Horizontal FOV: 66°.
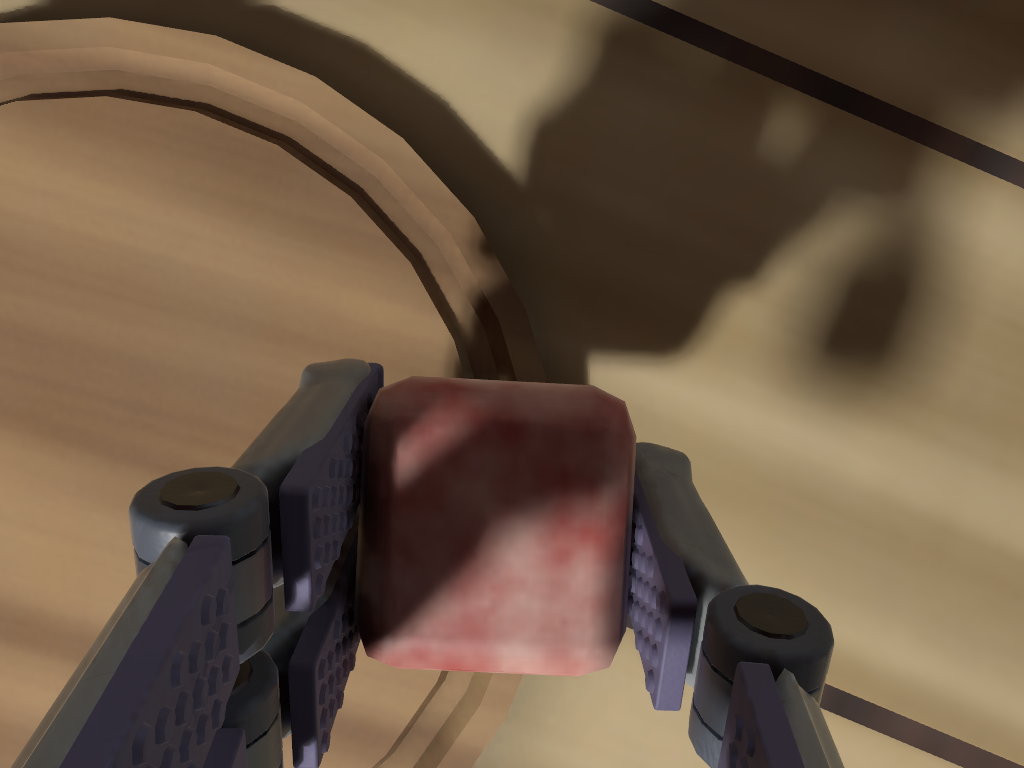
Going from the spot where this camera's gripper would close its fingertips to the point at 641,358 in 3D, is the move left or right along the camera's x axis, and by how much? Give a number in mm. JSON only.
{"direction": "right", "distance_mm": 37}

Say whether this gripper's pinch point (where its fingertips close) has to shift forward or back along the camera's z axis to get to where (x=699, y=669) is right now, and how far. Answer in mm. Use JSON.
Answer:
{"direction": "back", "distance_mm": 31}

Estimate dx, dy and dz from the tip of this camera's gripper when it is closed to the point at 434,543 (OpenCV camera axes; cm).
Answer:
(-0.8, -0.1, -1.6)

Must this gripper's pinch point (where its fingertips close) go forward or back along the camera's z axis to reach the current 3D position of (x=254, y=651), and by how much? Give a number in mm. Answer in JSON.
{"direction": "back", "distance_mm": 37}

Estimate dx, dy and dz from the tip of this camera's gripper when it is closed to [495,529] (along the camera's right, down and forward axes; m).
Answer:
(0.001, -0.003, -0.016)

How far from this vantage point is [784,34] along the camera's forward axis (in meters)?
0.212

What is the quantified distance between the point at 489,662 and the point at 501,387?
0.133 feet

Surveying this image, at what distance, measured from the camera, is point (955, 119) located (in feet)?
0.699

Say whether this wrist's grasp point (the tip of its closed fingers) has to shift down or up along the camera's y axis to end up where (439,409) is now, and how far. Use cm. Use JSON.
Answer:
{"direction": "up", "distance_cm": 2.0}

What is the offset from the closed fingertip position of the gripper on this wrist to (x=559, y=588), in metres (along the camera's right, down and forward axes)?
(0.010, 0.005, -0.016)

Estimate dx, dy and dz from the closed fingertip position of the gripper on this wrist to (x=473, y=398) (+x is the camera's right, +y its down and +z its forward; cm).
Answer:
(-0.3, -2.2, -1.4)

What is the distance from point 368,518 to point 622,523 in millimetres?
37

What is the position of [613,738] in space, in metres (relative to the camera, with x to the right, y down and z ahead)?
(0.027, 0.095, 0.212)

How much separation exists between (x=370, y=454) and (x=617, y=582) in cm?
4.1

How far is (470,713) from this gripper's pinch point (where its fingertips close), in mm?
85

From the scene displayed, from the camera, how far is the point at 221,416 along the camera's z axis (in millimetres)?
192

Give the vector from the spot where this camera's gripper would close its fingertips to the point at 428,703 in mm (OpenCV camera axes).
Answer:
(-18, 55, 66)

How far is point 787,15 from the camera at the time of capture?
0.696ft

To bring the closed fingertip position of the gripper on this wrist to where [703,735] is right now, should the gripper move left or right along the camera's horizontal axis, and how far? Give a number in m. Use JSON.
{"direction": "right", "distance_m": 0.027}

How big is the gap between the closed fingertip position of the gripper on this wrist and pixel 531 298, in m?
0.093
